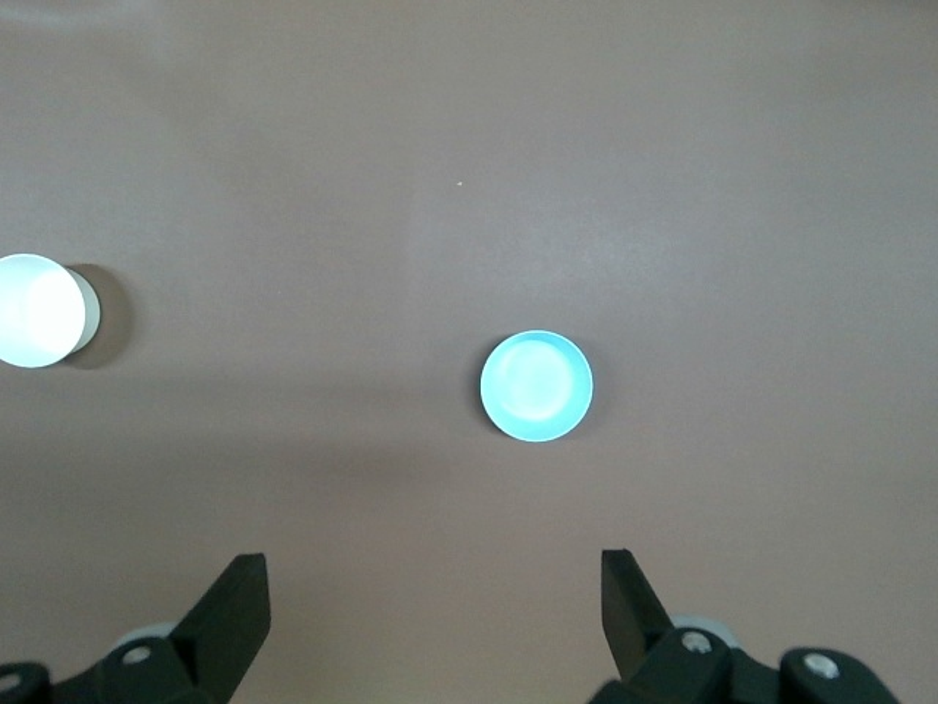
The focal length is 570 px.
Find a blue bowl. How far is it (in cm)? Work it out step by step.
Location: (535, 374)
Opposite edges: (481, 385), (592, 385)
Apparent size = 592 - 481 = 111 px
Real size: about 12.2 cm
Distance = focal length * real size / apparent size = 570 * 12.2 / 111 = 62.6 cm
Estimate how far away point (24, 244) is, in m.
0.641
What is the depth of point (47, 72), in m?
0.628
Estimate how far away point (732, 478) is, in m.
0.662
